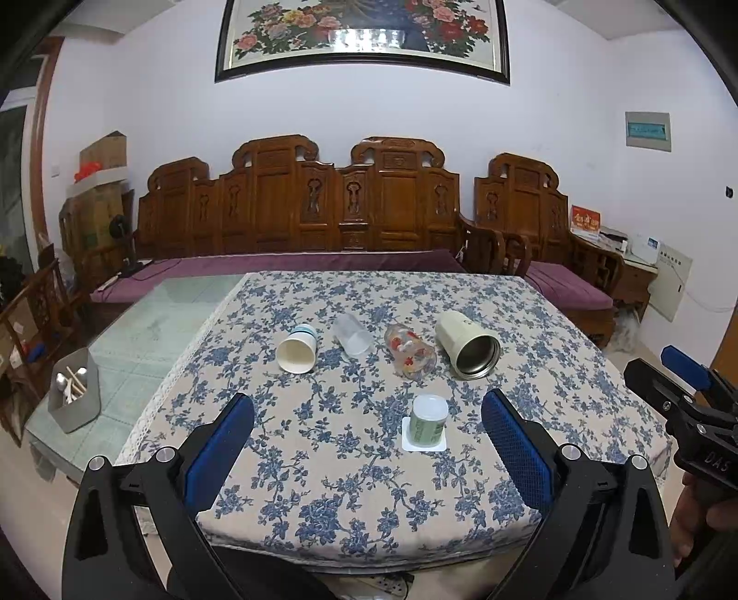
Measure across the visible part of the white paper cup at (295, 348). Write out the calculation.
Actual size: about 7.0 cm
Edge pixels: (276, 348), (316, 348)
Size in the image = 316 - 276 = 40 px
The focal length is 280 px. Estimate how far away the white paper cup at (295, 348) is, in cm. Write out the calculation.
Depth = focal length * actual size / size in the image = 280 * 7.0 / 40 = 49.0 cm
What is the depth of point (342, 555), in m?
0.23
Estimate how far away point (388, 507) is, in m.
0.28
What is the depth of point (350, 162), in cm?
143.5
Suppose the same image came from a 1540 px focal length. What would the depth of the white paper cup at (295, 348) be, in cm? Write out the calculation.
Depth = focal length * actual size / size in the image = 1540 * 7.0 / 40 = 269.5 cm
